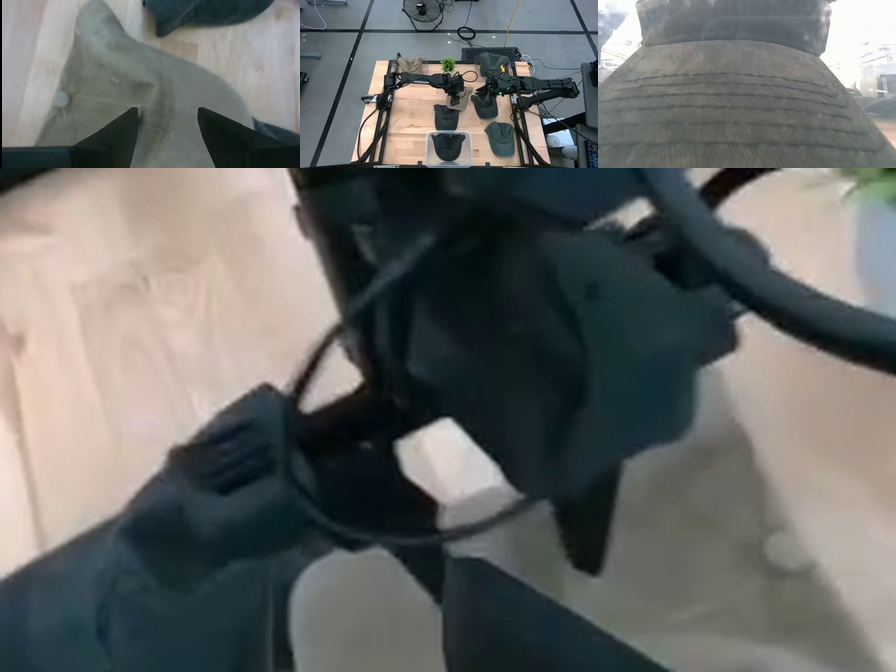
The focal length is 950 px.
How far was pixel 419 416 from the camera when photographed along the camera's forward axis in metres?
0.27

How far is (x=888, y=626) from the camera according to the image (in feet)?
1.24

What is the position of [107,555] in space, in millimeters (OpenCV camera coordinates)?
(-143, 57, 380)

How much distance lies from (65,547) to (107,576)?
0.06 m

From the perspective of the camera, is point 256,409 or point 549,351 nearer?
point 549,351

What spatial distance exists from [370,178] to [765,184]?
1.094ft

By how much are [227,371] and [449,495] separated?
147mm

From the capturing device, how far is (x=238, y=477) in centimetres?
40.1

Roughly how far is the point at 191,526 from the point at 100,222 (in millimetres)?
291

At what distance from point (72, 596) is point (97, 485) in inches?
3.97

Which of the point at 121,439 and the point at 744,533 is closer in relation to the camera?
the point at 744,533

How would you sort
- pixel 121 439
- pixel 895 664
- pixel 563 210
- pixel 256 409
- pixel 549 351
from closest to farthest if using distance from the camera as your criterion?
pixel 563 210
pixel 549 351
pixel 895 664
pixel 256 409
pixel 121 439

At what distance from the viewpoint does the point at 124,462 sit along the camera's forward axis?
47.1 cm

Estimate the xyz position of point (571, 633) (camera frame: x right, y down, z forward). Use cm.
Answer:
(1.0, 1.9, 8.6)

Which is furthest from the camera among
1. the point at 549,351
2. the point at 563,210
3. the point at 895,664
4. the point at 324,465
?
the point at 895,664

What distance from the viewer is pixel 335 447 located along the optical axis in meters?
0.28

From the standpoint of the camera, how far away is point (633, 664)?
81 mm

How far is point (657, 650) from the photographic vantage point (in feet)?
1.25

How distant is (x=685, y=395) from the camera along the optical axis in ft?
0.75

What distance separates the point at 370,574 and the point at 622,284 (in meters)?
0.20

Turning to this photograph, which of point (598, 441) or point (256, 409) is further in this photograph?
point (256, 409)

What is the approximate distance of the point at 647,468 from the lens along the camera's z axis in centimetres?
42.9

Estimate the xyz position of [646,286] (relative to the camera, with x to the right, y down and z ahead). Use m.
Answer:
(0.042, -0.029, 0.222)
